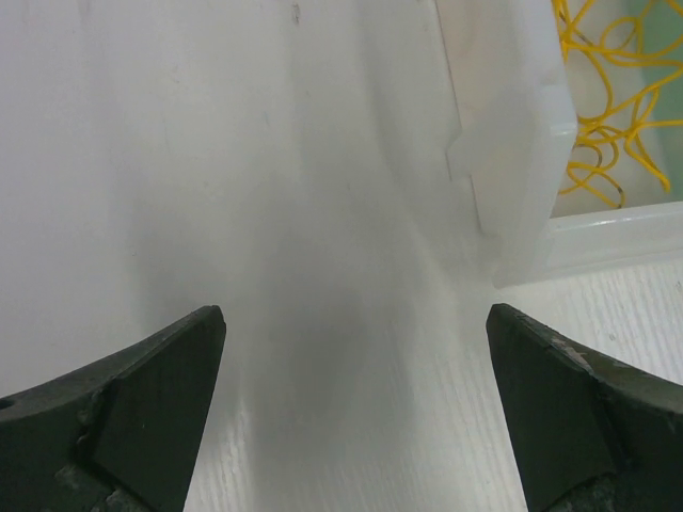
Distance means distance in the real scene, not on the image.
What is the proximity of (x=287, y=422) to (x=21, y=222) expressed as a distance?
12.9cm

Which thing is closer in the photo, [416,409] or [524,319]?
[524,319]

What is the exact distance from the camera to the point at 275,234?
19.2cm

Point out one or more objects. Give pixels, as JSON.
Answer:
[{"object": "clear bin", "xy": [515, 159]}, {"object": "yellow cable", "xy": [638, 85]}]

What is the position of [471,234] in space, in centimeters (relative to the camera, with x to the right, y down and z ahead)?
(5.7, -1.0, 20.1)

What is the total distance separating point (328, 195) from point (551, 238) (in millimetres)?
90

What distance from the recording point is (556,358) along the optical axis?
0.315 feet

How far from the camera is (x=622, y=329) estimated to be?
7.87 inches

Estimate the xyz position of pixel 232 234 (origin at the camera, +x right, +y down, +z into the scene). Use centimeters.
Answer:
(-4.4, -0.9, 19.0)

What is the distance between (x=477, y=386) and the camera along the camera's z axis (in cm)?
19.0

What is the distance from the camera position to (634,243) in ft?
0.563

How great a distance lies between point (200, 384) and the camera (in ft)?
0.417

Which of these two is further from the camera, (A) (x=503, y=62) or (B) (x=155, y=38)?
(B) (x=155, y=38)

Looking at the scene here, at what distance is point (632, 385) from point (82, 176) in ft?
0.649

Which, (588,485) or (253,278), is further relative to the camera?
(253,278)

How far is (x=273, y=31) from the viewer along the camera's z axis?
0.681ft

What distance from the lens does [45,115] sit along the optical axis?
191 millimetres

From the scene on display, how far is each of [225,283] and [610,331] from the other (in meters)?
0.168
